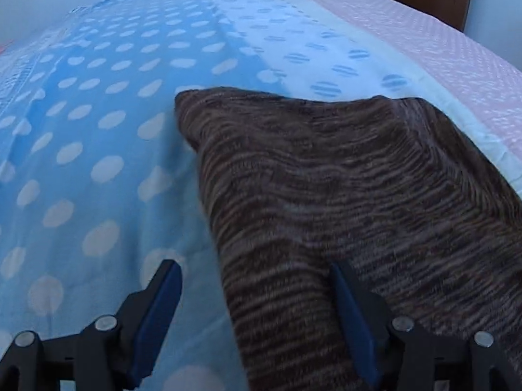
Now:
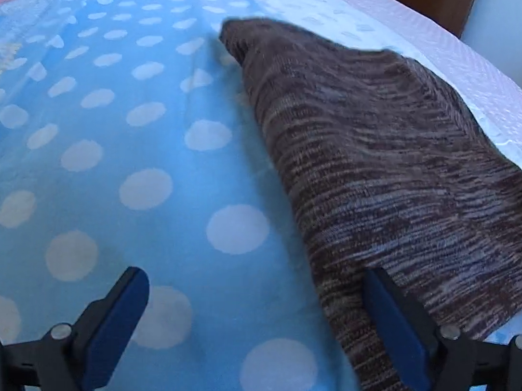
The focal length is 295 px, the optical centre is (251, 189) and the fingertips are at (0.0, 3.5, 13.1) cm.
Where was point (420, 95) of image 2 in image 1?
[419, 169]
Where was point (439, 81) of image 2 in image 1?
[445, 131]
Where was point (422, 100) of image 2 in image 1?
[422, 178]
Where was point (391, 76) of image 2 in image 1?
[383, 145]
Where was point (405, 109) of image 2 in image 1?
[397, 199]
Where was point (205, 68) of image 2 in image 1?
[163, 163]
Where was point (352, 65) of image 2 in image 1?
[333, 137]
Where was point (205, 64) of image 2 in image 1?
[164, 157]
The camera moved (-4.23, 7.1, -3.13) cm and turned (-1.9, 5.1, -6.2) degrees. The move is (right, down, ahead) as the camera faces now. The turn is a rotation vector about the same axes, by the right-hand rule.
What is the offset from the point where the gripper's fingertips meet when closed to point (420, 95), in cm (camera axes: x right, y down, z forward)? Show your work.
Match in image 1: (419, 169)
Lens distortion: too large to triangulate
Depth by eye ≈ 20.8 cm
Right of the camera ≈ 14.0 cm
Down from the camera ≈ -7.8 cm
Offset = (right, down, depth) - fingertips = (14.0, -7.8, 20.8) - (0.0, 3.5, 13.1) = (14.0, -11.3, 7.7) cm
Between the fingers? no
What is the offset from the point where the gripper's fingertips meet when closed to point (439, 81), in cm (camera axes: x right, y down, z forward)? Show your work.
Match in image 1: (445, 131)
Lens distortion: too large to triangulate
Depth by eye ≈ 22.7 cm
Right of the camera ≈ 18.0 cm
Down from the camera ≈ -10.3 cm
Offset = (right, down, depth) - fingertips = (18.0, -10.3, 22.7) - (0.0, 3.5, 13.1) = (18.0, -13.8, 9.6) cm
Between the fingers? no
